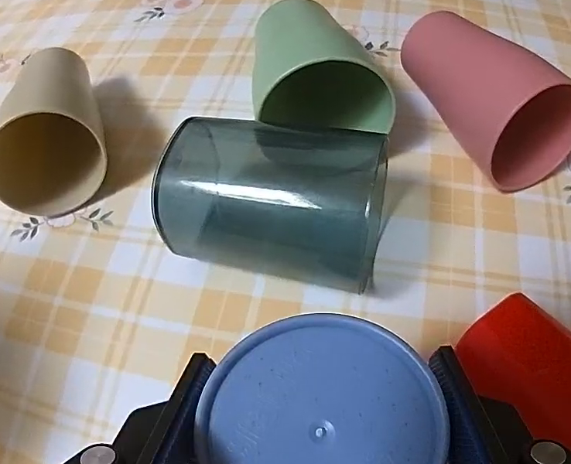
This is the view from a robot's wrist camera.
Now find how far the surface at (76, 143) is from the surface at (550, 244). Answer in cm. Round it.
~28 centimeters.
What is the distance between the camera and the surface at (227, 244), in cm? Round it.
~20 centimeters.
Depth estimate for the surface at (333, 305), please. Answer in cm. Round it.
~22 centimeters.
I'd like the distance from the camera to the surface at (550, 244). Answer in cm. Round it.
~23 centimeters.
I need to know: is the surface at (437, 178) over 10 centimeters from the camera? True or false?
True.
